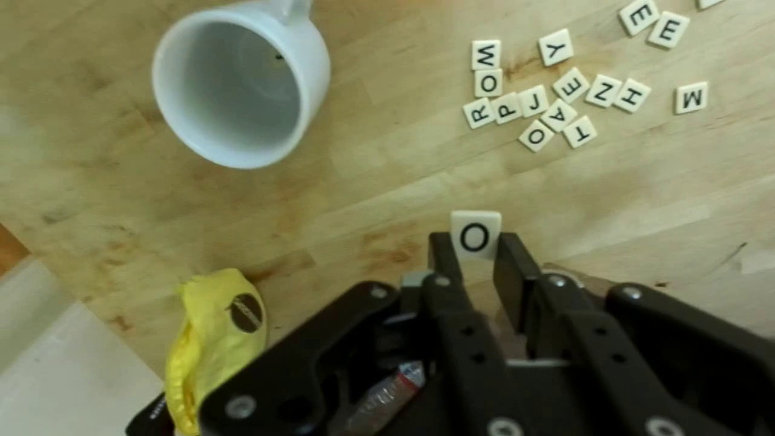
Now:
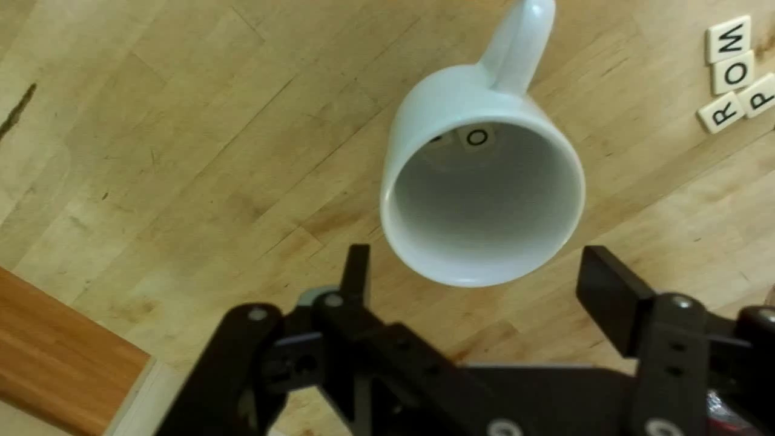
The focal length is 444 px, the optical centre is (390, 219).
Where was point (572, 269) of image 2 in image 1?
[363, 217]
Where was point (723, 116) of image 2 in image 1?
[479, 116]
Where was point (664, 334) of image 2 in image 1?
on the gripper
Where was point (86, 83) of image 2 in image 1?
out of view
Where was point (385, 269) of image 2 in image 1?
[207, 172]
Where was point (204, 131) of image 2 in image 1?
out of view
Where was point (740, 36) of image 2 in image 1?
[492, 54]
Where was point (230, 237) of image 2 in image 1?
[72, 101]
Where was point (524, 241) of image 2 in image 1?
[271, 144]
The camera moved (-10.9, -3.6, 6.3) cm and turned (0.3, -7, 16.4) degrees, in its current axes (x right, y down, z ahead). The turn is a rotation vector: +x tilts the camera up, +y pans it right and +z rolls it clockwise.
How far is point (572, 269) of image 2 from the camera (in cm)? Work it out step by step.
Same point in image 1: (363, 217)
Lens distortion: small
With the camera's turn undone = (363, 217) rotated by (-0.3, 7, -16.4) degrees = (417, 219)
Parallax in x = 417 - 572 = -155 px
Pixels from centre = 417 - 390 = 27 px
Depth = (focal length * move right - pixels from centre * move ahead) / parallax = (444 * (-10.9) - 27 * 6.3) / (-155) = (-4839.6 - 170.1) / (-155) = -5009.7 / (-155) = 32.3 cm
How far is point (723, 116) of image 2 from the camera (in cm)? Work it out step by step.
Same point in image 1: (479, 116)
Lens distortion: small
With the camera's turn undone = (479, 116) rotated by (-0.3, 7, -16.4) degrees = (502, 86)
Parallax in x = 502 - 723 = -221 px
Pixels from centre = 502 - 390 = 112 px
Depth = (focal length * move right - pixels from centre * move ahead) / parallax = (444 * (-10.9) - 112 * 6.3) / (-221) = (-4839.6 - 705.6) / (-221) = -5545.2 / (-221) = 25.1 cm
